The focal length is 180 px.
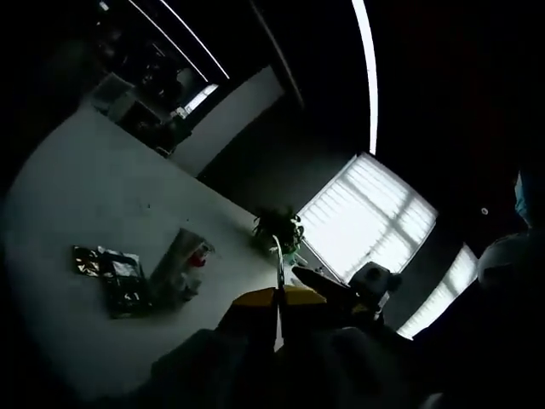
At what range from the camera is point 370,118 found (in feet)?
5.923

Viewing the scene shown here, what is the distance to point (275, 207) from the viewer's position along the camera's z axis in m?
2.959

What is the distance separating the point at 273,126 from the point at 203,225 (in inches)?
120.59

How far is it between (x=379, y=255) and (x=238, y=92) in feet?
10.869

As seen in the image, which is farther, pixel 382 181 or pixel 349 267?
pixel 382 181

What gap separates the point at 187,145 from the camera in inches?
102.00

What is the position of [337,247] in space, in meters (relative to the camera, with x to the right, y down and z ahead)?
(0.900, 0.626, 2.464)

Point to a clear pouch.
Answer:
[180,266]

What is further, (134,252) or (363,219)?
(363,219)

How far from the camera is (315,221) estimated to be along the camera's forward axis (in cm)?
273.6

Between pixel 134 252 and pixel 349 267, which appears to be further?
pixel 349 267

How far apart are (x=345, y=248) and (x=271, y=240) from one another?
5.443ft

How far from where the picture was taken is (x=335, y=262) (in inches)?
94.26

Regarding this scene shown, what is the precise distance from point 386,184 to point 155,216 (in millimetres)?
2940

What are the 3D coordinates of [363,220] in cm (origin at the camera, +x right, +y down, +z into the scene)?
(129.8, 23.4, 244.7)

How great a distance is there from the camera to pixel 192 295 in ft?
1.017

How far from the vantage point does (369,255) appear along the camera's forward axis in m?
2.233

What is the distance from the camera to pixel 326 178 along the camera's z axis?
2.829 metres
